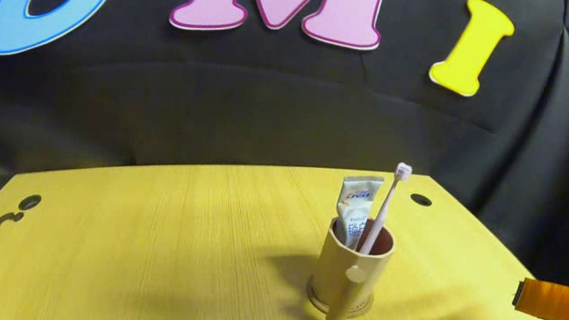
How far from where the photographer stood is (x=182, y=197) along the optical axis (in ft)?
1.516

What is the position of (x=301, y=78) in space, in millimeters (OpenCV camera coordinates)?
(28, -170, 500)

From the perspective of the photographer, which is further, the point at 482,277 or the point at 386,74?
the point at 386,74

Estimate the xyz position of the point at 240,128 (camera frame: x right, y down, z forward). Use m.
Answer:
(-0.083, -0.072, 0.547)

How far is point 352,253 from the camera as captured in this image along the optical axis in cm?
24.5

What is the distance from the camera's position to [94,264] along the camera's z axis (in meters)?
0.285

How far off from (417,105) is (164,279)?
60.5 centimetres

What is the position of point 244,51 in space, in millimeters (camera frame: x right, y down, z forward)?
(-66, -208, 443)

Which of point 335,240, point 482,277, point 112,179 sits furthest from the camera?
point 112,179

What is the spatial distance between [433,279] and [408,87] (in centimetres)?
42.9

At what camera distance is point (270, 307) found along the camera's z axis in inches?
10.81

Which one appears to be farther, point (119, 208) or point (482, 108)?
point (482, 108)

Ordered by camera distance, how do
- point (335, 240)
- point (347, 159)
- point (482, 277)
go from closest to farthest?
point (335, 240), point (482, 277), point (347, 159)

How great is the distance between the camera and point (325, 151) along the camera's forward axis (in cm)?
61.9

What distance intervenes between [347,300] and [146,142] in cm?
47.6

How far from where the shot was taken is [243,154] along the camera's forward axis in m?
0.588

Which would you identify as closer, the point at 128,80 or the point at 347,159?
the point at 128,80

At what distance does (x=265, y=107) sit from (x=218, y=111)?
3.38 inches

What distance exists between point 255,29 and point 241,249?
1.264 feet

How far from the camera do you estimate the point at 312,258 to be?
362 mm

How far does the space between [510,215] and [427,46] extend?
0.683 metres

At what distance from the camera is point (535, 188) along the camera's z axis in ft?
2.151

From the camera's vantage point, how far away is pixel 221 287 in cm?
29.2
